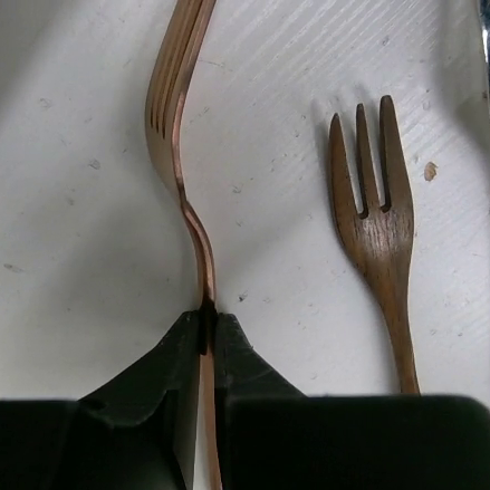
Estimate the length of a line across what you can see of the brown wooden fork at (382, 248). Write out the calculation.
Physical size ≈ 2.1 cm
Edge pixels: (346, 255), (412, 243)
Size in pixels = √((412 − 346)² + (255 − 243)²) = 67 px
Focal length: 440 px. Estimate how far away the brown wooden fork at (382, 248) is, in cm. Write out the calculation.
Distance from the camera = focal length × physical size ÷ size in pixels = 440 × 2.1 ÷ 67 = 13.8 cm
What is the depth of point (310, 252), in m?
0.14
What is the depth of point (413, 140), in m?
0.13
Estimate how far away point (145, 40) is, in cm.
10.8
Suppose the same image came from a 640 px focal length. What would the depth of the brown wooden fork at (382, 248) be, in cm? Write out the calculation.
Distance from the camera = focal length × physical size ÷ size in pixels = 640 × 2.1 ÷ 67 = 20.1 cm
